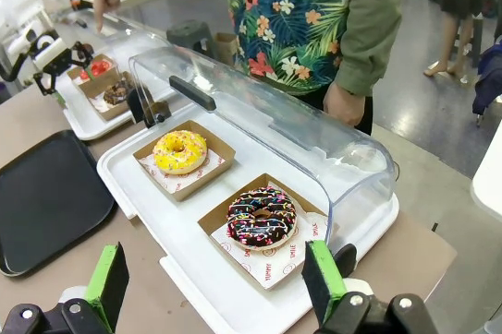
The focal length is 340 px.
**Question:** whats closer to the camera the white display tray at <249, 316> or the black tray at <49, 197>
**Answer:** white display tray

**Question:** How much is the width of the yellow donut at <181, 150>? In cm, please. Just the number.
**Answer:** 9.3

**Question:** Tell me the distance from the camera to the yellow donut at <181, 150>. In cm, please. Just the number.
**Answer:** 58.2

